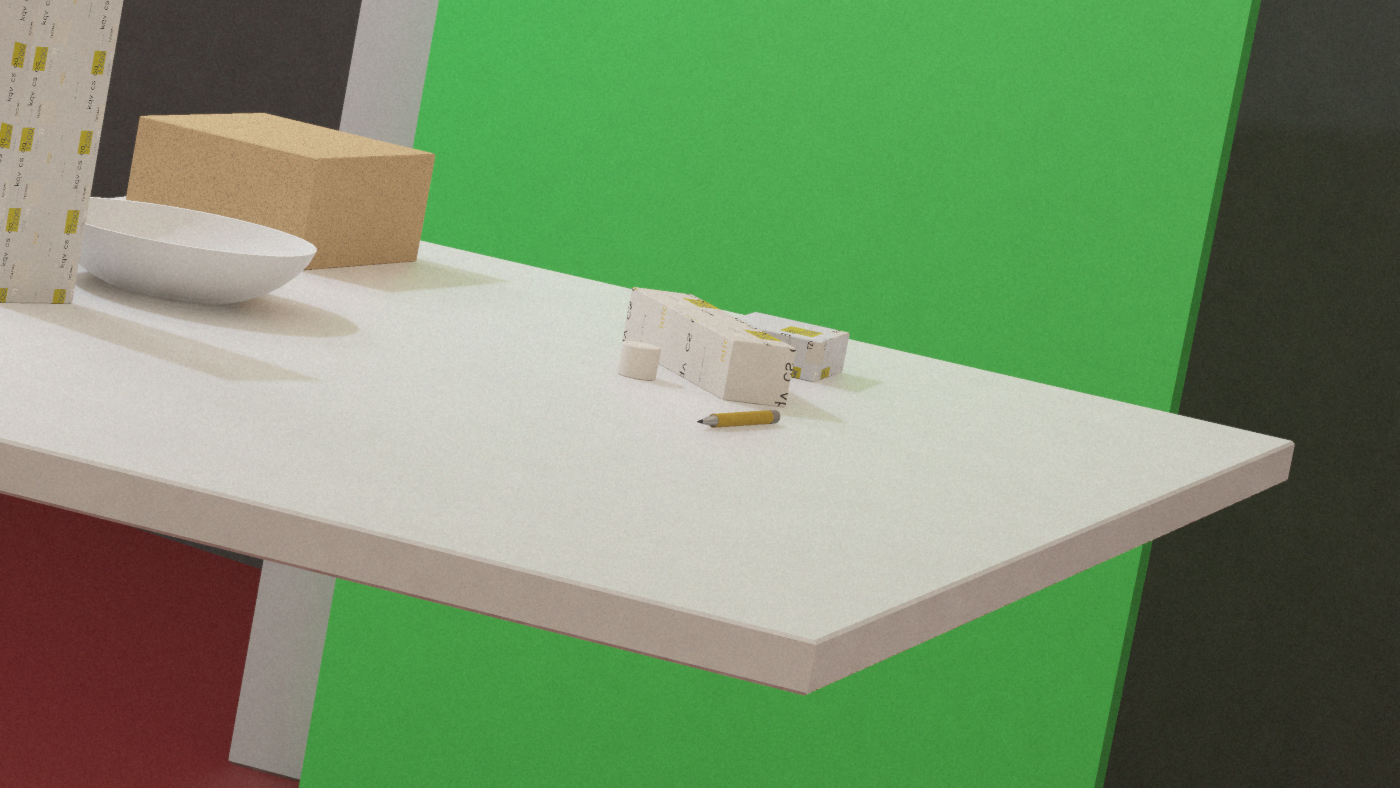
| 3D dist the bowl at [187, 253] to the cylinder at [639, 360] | 0.31 m |
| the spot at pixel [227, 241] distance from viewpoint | 3.65 m |
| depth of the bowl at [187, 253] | 3.48 m |
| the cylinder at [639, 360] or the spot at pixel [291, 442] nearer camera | the spot at pixel [291, 442] |
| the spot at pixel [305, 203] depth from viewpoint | 3.78 m |
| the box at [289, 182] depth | 3.79 m |
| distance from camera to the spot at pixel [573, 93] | 5.38 m |
